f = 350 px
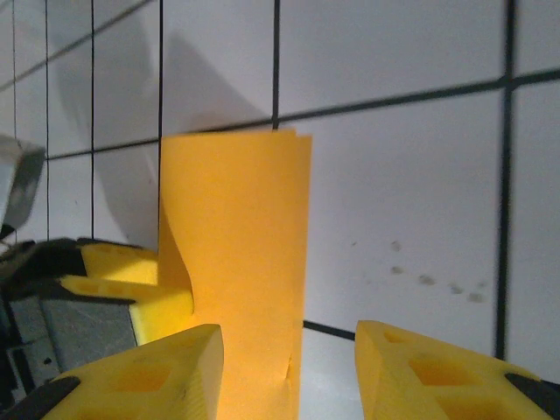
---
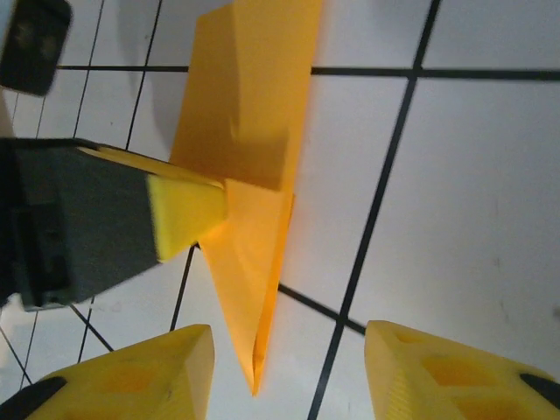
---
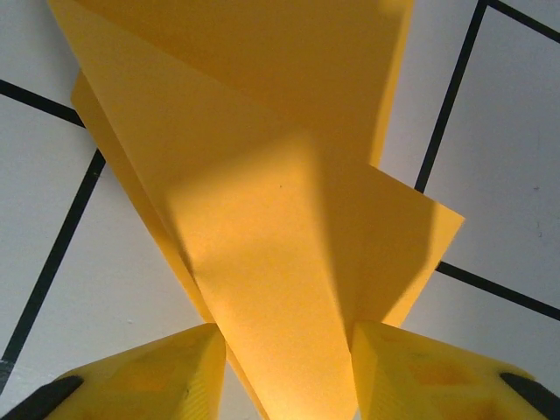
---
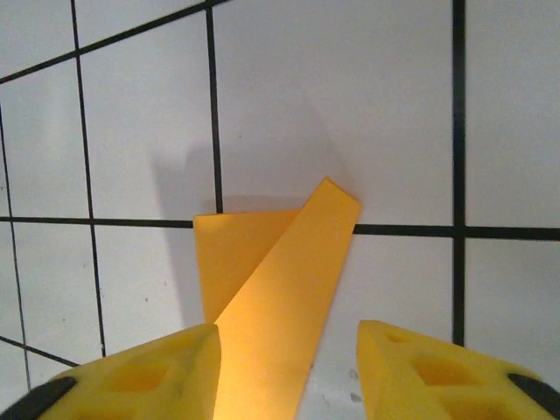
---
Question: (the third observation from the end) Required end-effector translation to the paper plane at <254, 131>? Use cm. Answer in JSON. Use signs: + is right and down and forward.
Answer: {"right_cm": -2, "down_cm": -3, "forward_cm": 11}

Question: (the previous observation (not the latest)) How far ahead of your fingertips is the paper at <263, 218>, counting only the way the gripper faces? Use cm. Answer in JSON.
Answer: {"value_cm": 2}

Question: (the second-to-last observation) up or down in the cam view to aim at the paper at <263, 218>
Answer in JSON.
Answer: {"value": "up"}

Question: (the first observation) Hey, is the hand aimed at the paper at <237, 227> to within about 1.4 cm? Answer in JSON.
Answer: {"value": false}

